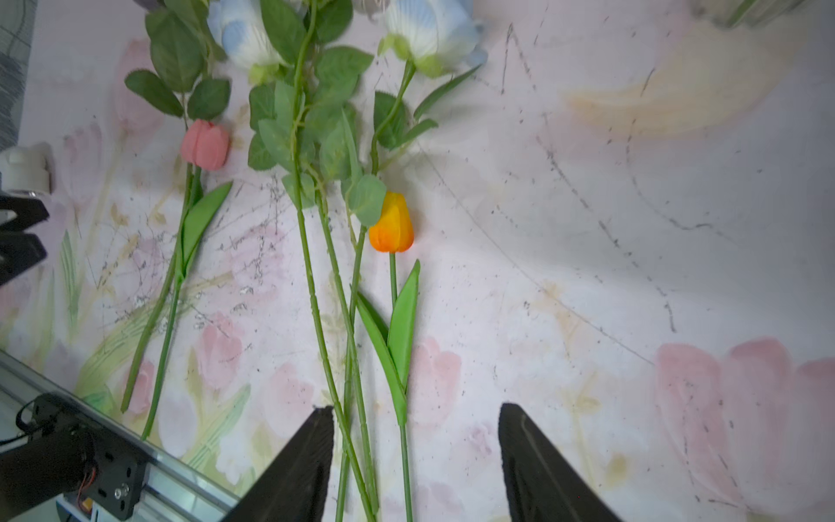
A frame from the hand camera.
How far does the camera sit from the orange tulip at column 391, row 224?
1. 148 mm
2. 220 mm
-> 2
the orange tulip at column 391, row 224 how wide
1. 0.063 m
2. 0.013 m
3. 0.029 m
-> 3
